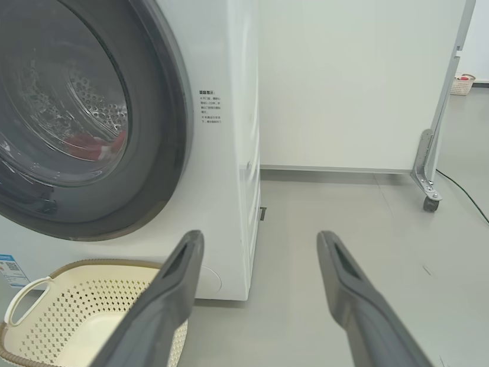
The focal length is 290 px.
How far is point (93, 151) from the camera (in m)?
0.522
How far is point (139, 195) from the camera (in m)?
0.436
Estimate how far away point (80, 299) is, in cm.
57.6
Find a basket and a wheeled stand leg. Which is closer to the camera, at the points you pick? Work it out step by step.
Basket: pixel (50, 342), depth ≈ 51.7 cm
Wheeled stand leg: pixel (434, 197), depth ≈ 90.1 cm
Depths: 51.7 < 90.1
Closer to the camera: basket
